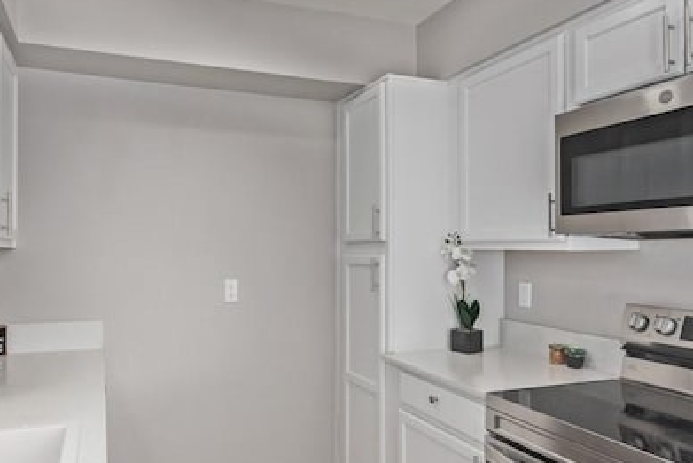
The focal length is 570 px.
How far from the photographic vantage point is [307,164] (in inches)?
116

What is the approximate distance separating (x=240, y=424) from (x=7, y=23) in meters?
1.98

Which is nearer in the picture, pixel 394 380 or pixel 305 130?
pixel 394 380

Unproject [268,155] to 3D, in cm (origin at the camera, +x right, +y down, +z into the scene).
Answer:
(-40, -38, 287)

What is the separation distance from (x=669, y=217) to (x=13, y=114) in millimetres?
2271

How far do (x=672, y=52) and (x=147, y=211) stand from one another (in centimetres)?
208

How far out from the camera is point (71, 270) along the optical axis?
8.03 feet

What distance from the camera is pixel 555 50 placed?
2.04 m

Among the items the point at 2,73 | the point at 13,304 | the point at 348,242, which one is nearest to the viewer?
the point at 2,73

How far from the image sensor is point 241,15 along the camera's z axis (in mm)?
2517

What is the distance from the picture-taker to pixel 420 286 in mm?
2488

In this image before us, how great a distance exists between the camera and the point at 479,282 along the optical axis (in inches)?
103

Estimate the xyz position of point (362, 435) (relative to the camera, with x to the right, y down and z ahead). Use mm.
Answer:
(69, 959, 2632)

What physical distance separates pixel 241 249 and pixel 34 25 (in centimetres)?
128

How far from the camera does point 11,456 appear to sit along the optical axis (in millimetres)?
1238

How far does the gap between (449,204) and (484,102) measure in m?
0.45

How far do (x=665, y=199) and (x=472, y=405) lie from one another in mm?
826

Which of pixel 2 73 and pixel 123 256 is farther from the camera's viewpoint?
pixel 123 256

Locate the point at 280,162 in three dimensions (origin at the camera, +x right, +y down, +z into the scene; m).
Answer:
(-0.34, -0.34, 2.89)

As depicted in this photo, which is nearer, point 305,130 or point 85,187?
point 85,187

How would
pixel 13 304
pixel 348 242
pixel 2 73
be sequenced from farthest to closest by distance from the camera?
pixel 348 242 → pixel 13 304 → pixel 2 73

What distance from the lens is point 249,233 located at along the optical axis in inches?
111

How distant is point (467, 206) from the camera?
243cm
